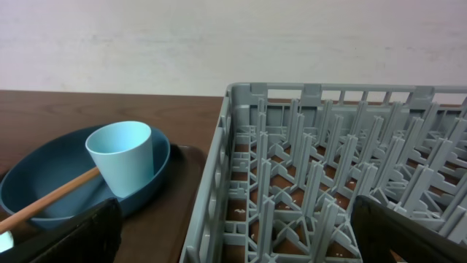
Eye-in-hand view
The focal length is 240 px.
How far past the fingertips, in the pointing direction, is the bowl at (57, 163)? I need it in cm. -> The bowl at (57, 163): 21.5cm.
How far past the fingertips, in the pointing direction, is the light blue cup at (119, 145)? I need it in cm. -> The light blue cup at (119, 145): 20.2cm.
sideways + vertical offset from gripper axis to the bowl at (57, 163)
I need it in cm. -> Move 25.3cm left and 11.3cm down.
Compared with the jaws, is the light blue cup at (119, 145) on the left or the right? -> From what I can see, left.
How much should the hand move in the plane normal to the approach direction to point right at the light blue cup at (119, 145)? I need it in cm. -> Go 14.9cm left and 7.5cm down.
